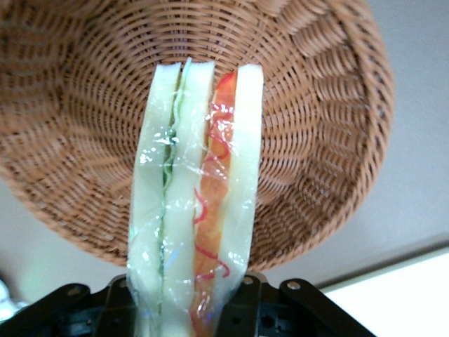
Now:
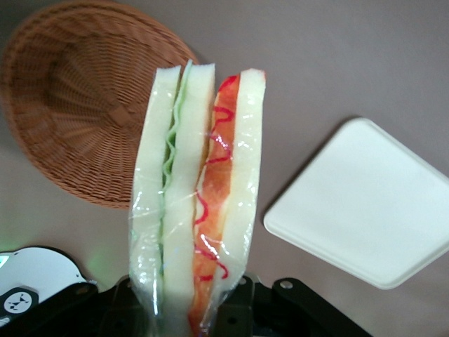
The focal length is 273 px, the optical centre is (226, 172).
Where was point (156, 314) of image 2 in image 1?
moved
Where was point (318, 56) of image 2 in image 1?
out of view
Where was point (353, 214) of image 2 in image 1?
[381, 320]
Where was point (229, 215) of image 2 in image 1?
moved
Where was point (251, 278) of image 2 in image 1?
on the gripper
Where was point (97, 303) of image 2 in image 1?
on the gripper
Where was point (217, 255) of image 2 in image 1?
moved
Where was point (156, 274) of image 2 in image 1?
moved
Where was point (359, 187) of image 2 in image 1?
[408, 302]
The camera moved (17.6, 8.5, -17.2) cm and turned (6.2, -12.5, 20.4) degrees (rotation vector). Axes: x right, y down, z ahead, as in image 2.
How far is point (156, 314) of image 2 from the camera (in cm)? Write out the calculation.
Same point in image 1: it moved, so can't triangulate
Depth by eye ≈ 10.5 cm
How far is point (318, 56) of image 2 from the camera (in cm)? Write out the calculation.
Same point in image 1: out of view, so can't triangulate
Depth by eye ≈ 38.6 cm
